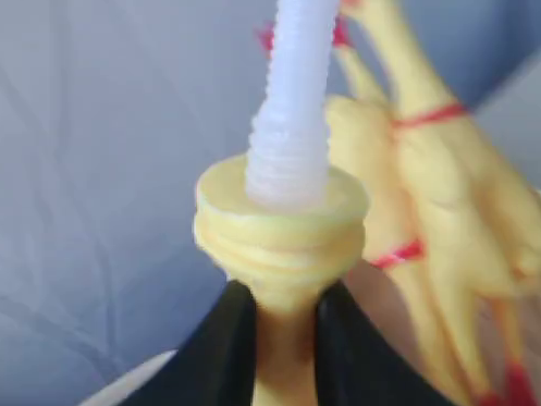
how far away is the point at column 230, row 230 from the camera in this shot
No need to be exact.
10 centimetres
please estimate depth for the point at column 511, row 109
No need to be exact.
64 centimetres
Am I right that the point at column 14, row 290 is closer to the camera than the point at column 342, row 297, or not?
no
